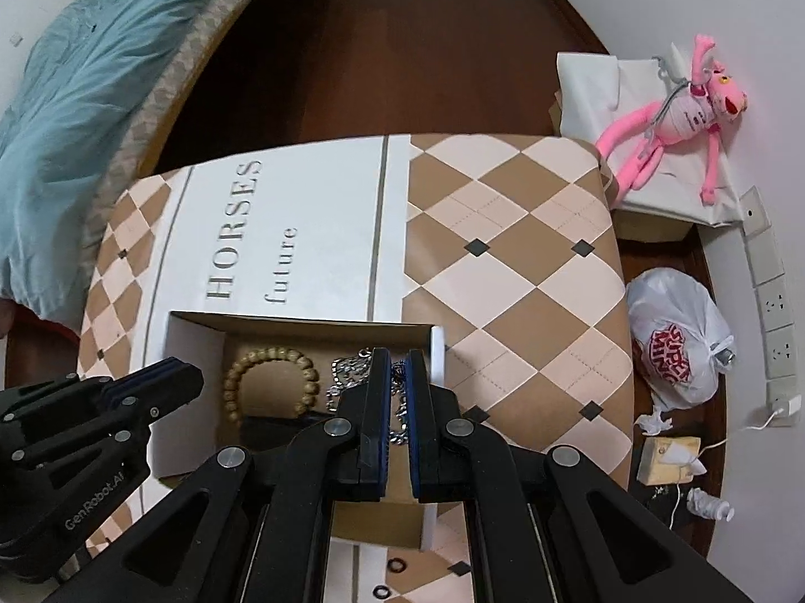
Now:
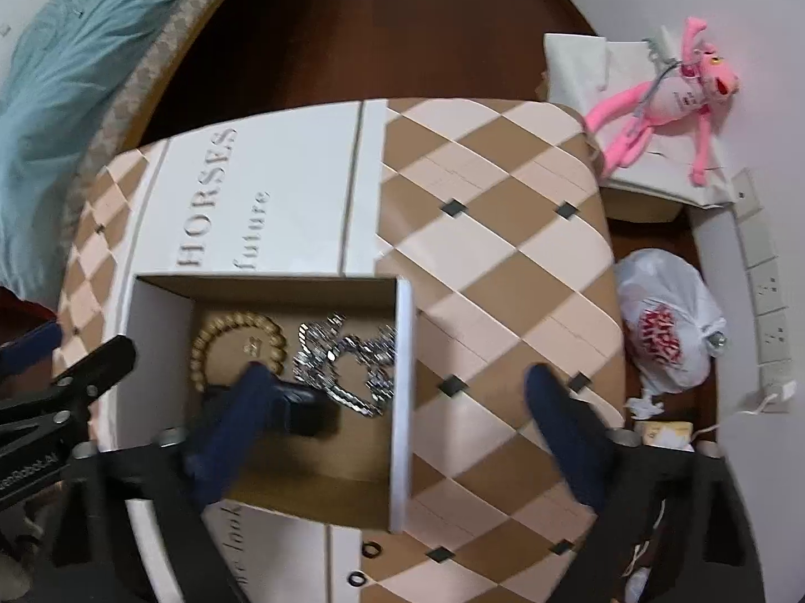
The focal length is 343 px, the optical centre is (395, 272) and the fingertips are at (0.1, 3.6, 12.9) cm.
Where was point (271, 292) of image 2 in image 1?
[304, 329]
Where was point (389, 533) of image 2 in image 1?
[420, 551]
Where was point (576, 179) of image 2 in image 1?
[592, 216]
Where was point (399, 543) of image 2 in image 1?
[423, 559]
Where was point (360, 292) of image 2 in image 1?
[392, 332]
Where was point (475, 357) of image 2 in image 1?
[497, 388]
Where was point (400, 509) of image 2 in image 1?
[431, 530]
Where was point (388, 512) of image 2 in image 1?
[420, 533]
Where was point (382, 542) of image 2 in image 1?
[407, 558]
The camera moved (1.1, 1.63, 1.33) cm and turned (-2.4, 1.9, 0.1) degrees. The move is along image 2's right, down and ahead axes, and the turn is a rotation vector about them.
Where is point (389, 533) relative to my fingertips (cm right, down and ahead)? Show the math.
In image 1: (420, 551)
Lens distortion: too large to triangulate
Depth ≈ 12.0 cm
Right of the camera ≈ -0.3 cm
Down from the camera ≈ 11.6 cm
From the fingertips = (right, down, depth) - fingertips = (-0.3, 11.6, 12.0) - (0.1, 3.6, 12.9) = (-0.4, 8.0, -0.9) cm
Would the fingertips close on that exact spot? no
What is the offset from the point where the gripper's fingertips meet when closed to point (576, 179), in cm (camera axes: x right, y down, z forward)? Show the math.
In image 1: (592, 216)
Lens distortion: too large to triangulate
Depth ≈ 23.3 cm
Right of the camera ≈ 14.1 cm
Down from the camera ≈ -7.2 cm
From the fingertips = (right, down, depth) - fingertips = (14.1, -7.2, 23.3) - (0.1, 3.6, 12.9) = (14.0, -10.8, 10.4) cm
Would the fingertips close on that exact spot? no
